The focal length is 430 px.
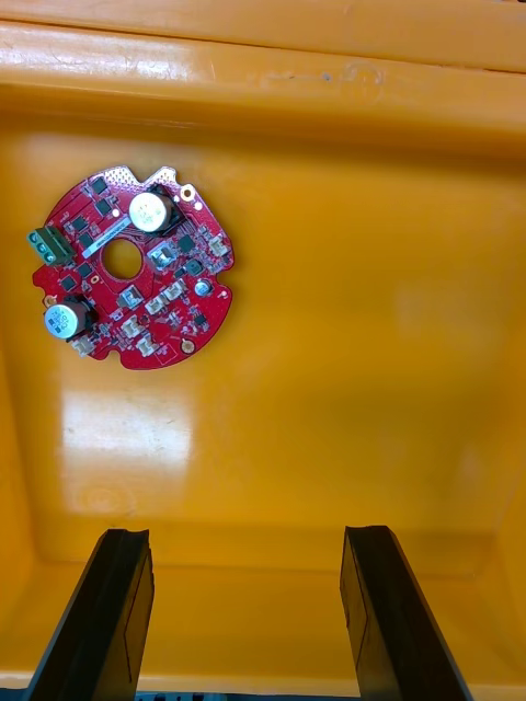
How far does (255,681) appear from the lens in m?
0.239

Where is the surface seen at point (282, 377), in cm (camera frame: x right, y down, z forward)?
(1.6, 2.0, 23.1)

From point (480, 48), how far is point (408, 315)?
0.122 m

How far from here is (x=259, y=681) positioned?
0.783 feet

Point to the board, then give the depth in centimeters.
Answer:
(130, 268), 20.0 centimeters

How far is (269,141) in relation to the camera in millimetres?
185

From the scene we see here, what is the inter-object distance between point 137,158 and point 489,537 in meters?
0.308

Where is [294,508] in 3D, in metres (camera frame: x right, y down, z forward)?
(0.026, 0.105, 0.268)

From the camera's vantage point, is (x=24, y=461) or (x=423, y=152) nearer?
(x=423, y=152)

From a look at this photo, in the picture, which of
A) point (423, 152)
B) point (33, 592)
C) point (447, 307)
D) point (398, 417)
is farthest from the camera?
point (33, 592)

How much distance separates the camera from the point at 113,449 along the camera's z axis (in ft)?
0.819

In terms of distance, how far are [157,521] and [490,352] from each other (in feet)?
0.724

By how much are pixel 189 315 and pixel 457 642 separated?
10.15 inches

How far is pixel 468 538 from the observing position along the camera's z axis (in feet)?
0.918

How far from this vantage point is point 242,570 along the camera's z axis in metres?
0.290

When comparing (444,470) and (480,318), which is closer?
(480,318)

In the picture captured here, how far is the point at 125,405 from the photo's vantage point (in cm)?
23.7

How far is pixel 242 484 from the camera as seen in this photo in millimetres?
260
